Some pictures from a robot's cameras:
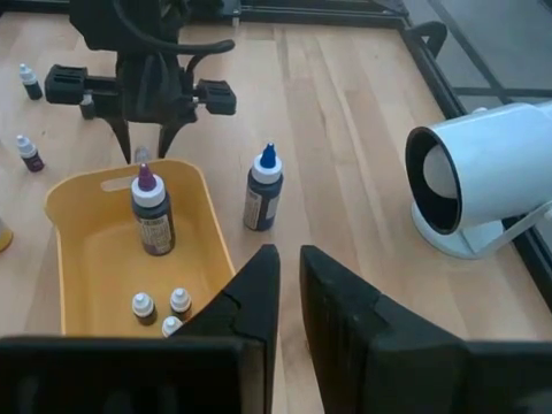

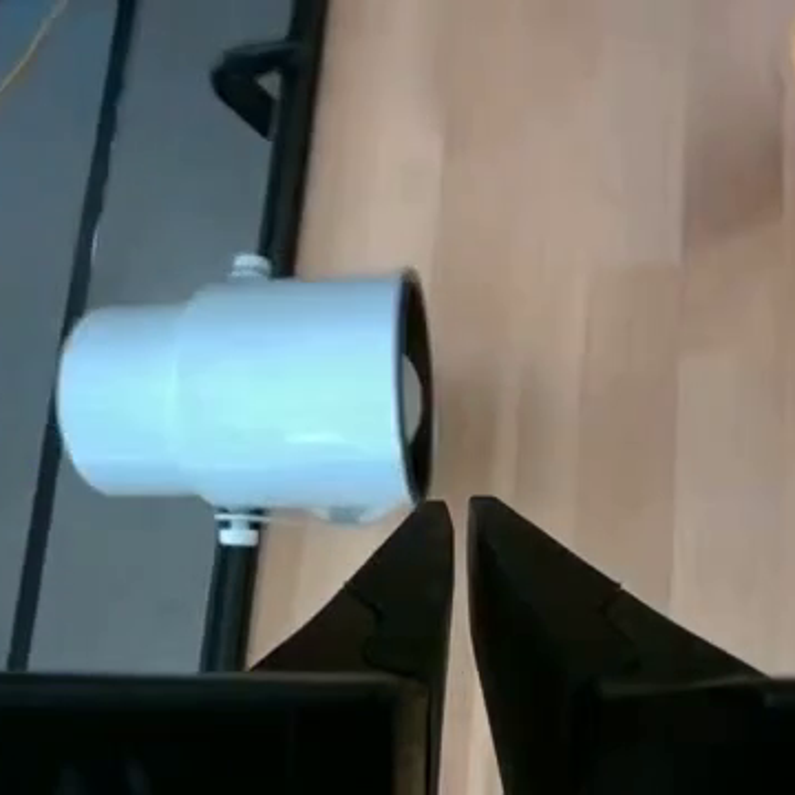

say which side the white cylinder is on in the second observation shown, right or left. left
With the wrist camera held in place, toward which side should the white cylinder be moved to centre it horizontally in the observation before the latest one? left
